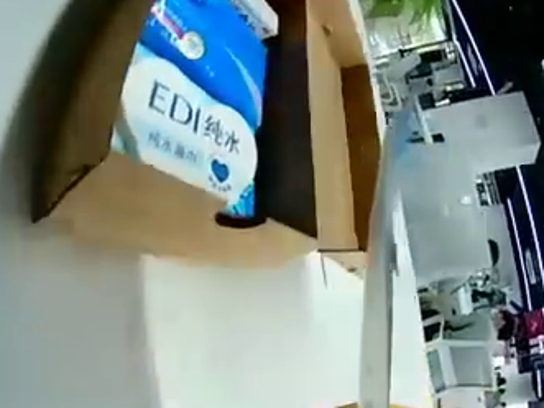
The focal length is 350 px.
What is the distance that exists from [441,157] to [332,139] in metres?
0.933

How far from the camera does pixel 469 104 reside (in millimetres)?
4660

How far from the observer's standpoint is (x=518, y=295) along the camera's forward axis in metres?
4.221

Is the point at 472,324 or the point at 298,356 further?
the point at 472,324

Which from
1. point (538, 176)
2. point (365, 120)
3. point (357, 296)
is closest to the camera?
point (365, 120)

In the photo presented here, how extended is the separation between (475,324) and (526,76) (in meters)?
4.153

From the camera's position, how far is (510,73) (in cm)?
429.9

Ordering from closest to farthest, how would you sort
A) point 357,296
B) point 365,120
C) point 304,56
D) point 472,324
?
1. point 304,56
2. point 365,120
3. point 357,296
4. point 472,324

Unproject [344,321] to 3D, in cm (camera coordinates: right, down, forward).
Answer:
(9.3, 15.6, 43.4)

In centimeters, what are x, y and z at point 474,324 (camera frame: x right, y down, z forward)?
(141.5, 85.2, 204.9)

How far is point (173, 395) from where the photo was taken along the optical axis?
19.2 cm

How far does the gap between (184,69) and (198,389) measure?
0.201 m

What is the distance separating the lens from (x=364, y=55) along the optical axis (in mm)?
427

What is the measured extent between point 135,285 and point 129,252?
20mm

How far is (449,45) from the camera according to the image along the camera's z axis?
4.949m

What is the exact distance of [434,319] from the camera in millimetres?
2261

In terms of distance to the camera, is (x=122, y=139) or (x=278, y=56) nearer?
(x=122, y=139)

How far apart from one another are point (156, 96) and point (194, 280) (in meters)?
0.133

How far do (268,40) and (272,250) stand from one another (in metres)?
0.216

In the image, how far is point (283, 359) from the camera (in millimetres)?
301

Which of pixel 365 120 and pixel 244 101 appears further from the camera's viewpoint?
pixel 365 120

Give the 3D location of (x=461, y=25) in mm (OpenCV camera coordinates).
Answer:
(2965, -3228, 4766)

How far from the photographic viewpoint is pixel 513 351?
234.9cm
